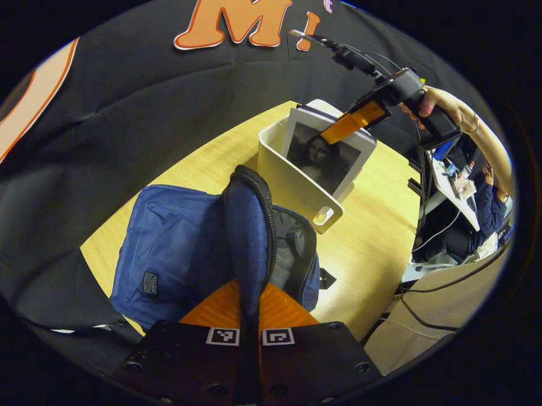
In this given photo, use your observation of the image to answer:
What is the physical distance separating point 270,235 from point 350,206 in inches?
16.89

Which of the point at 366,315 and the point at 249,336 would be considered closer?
the point at 249,336

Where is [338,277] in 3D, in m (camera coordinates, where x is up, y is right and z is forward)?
(-0.195, 0.165, 0.372)

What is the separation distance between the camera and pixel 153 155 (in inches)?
13.76

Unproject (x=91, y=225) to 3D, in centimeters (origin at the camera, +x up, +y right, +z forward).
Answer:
(-6.0, -42.9, 27.0)

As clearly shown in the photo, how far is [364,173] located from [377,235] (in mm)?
244

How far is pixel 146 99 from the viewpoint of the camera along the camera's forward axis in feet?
0.717

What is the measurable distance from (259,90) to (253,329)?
2.032 feet

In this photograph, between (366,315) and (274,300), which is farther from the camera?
(366,315)

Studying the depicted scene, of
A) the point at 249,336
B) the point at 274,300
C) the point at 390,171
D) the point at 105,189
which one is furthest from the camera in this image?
the point at 390,171

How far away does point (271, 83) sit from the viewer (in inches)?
18.60

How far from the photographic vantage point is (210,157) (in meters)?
0.490

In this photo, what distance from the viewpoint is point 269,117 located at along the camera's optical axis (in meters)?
0.614

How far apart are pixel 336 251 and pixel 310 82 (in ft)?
2.400

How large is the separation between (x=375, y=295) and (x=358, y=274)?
9.4cm

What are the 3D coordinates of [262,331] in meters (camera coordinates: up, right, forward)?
(-0.067, -0.001, 0.063)

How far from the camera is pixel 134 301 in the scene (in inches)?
7.70

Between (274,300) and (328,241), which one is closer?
(274,300)

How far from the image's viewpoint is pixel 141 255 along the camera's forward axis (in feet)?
0.795

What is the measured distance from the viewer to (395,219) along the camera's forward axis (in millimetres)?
491

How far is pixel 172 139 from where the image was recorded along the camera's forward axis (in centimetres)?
37.0

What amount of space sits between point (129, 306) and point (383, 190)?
763mm

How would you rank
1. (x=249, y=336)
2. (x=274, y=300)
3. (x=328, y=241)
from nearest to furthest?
(x=249, y=336) → (x=274, y=300) → (x=328, y=241)
